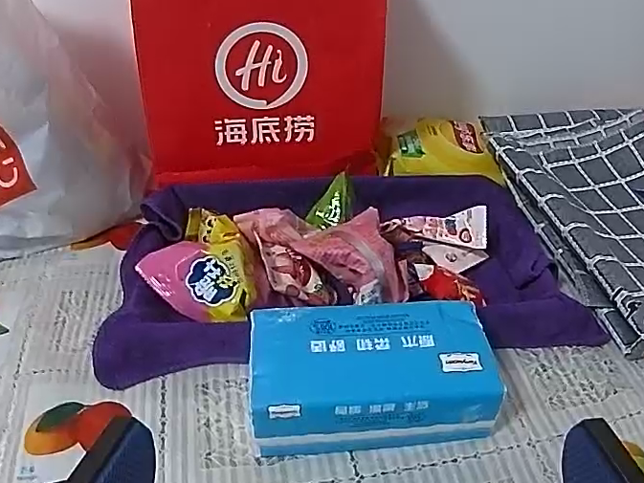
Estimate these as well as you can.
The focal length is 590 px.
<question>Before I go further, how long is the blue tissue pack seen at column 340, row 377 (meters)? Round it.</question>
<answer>0.15 metres</answer>
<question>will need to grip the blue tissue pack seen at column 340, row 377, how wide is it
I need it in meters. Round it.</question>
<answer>0.09 metres</answer>
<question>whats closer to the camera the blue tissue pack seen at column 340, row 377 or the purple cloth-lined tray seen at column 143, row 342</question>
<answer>The blue tissue pack</answer>
